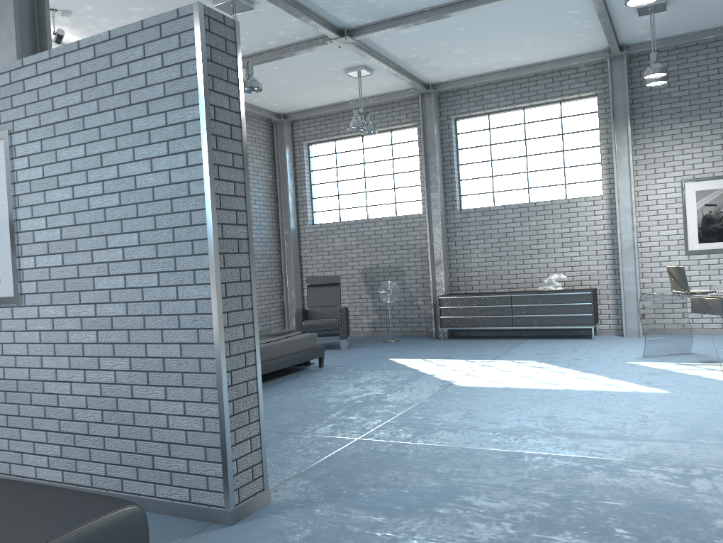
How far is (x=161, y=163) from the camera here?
123 inches

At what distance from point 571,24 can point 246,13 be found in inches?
155

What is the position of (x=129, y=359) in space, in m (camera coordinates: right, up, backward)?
(-1.21, -0.46, -3.28)

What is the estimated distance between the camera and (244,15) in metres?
6.83

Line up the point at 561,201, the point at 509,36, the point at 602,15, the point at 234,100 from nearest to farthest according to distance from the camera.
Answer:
the point at 234,100 → the point at 602,15 → the point at 509,36 → the point at 561,201

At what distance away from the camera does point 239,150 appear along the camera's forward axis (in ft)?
10.5

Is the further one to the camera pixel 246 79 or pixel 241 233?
pixel 246 79

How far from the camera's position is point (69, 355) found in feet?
11.5

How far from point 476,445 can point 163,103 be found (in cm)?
277

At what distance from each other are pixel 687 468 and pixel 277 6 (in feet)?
17.9

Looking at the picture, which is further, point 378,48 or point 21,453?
point 378,48

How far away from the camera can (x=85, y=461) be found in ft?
11.4

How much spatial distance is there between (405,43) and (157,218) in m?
5.75

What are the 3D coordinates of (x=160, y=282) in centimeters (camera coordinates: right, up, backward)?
(-101, -5, -317)

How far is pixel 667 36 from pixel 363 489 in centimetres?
771

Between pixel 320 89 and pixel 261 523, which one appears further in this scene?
pixel 320 89

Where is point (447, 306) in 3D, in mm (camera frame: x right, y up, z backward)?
(1317, -531, -9615)

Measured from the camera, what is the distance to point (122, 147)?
10.7ft

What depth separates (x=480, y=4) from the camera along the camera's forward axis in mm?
6668

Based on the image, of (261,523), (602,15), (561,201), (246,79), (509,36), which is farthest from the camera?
(561,201)

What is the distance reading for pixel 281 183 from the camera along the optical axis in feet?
37.0

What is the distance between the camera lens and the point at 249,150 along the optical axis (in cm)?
1071

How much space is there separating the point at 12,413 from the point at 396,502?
2350 millimetres
